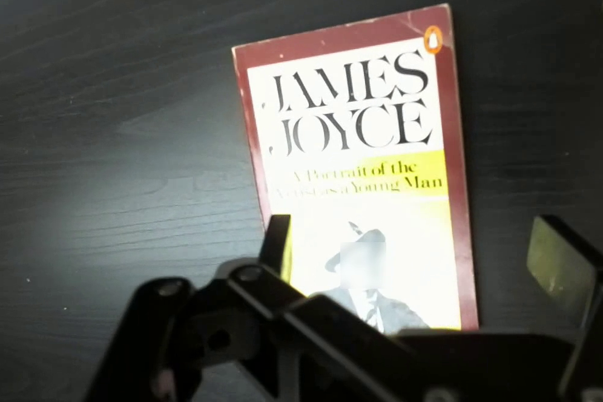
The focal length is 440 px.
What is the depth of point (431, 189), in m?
0.217
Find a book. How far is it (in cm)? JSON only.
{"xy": [349, 86], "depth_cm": 21.8}
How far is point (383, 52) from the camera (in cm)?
20.9
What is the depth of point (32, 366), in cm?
33.3
